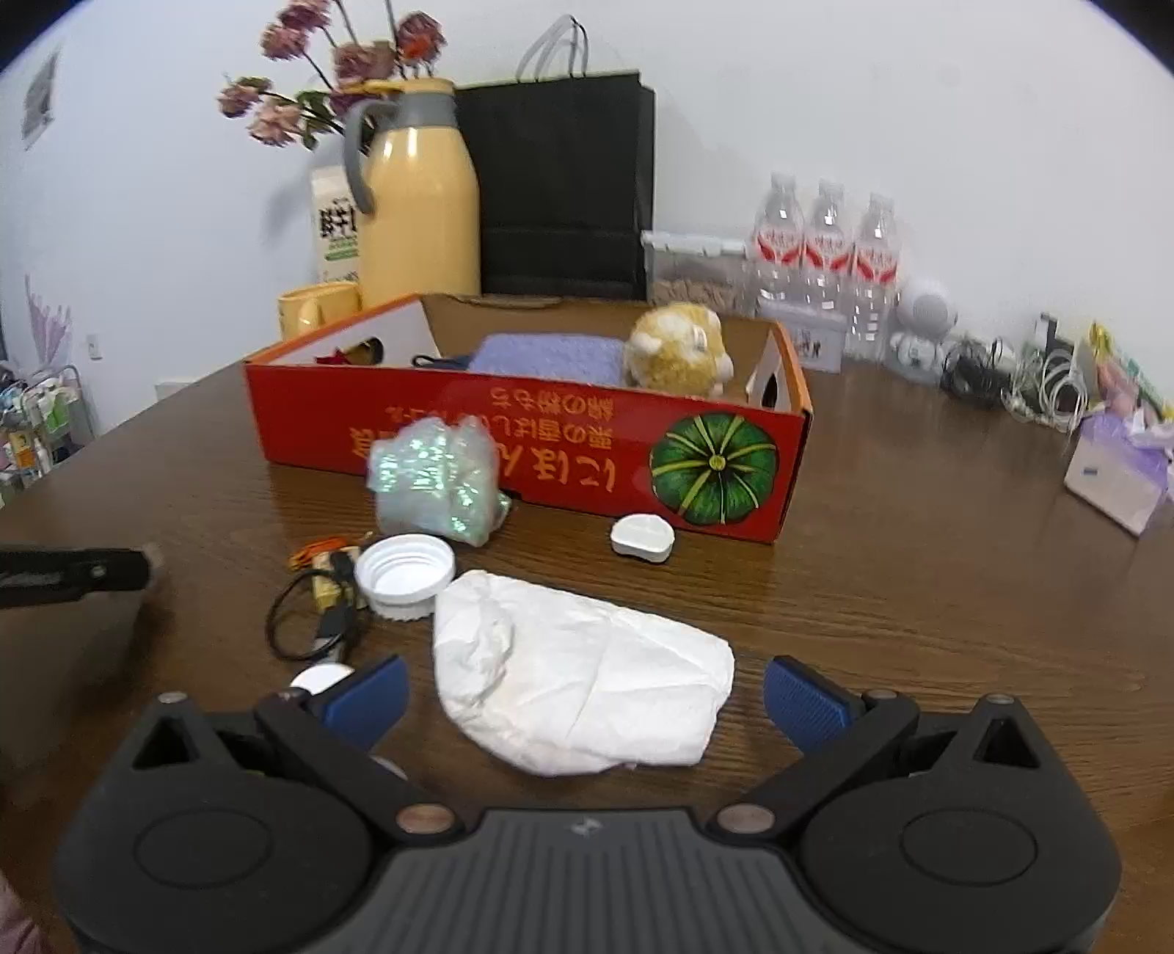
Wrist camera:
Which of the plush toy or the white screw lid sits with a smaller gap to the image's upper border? the plush toy
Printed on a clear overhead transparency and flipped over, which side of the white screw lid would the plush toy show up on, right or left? left
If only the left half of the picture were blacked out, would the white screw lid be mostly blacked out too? yes
